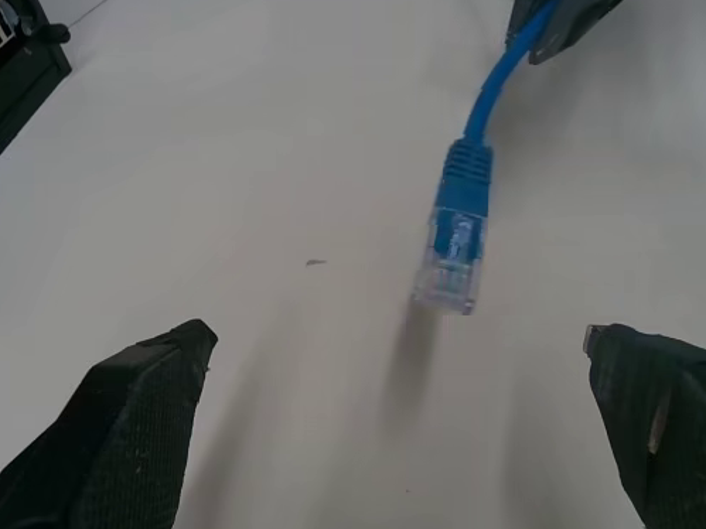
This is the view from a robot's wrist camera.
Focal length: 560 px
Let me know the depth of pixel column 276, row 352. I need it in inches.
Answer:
Estimated at 6.5 inches.
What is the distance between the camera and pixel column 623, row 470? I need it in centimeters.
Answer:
I'd say 8.5 centimeters.
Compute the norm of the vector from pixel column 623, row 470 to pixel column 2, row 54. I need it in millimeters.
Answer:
It's about 296 millimeters.
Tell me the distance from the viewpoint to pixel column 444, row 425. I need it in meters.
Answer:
The camera is 0.145 meters from pixel column 444, row 425.
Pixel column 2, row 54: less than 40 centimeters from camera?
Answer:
Yep
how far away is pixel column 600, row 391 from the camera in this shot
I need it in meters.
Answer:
That's 0.094 meters.
